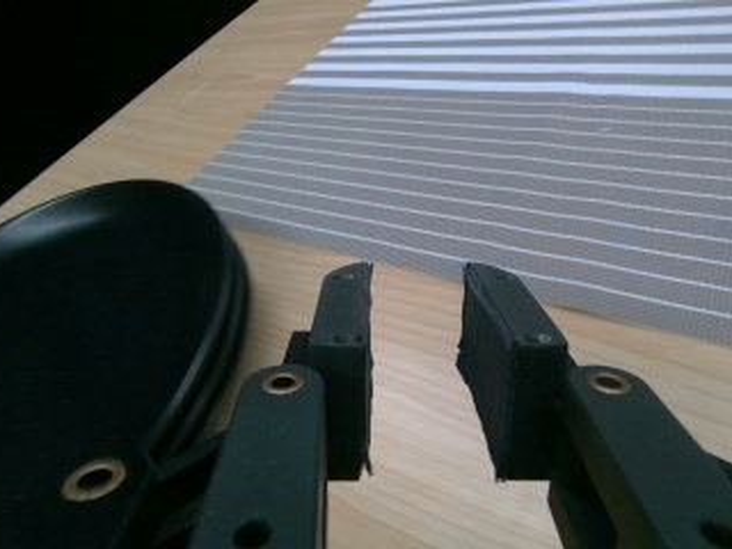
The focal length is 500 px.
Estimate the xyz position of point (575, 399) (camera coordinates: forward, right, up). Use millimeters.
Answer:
(67, 28, -17)

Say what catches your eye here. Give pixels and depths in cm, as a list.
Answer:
- plate (40, 344): 25.8 cm

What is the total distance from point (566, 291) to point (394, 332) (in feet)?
0.242

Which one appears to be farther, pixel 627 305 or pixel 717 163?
pixel 717 163

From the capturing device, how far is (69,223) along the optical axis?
11.44 inches

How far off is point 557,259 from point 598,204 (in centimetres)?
3.8

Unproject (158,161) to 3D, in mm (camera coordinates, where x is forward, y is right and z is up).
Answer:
(386, -160, 87)

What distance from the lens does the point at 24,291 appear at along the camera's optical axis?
0.282 meters

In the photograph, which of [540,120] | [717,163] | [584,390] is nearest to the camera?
[584,390]

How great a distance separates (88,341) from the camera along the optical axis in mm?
249

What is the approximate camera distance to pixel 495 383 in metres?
0.080

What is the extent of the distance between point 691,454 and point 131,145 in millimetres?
451

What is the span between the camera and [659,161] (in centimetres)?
23.4

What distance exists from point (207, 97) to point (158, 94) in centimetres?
7.1

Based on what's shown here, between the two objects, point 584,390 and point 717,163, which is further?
point 717,163

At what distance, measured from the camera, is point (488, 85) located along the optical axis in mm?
319

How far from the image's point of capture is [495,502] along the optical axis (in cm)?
16.1

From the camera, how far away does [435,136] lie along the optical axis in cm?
30.0
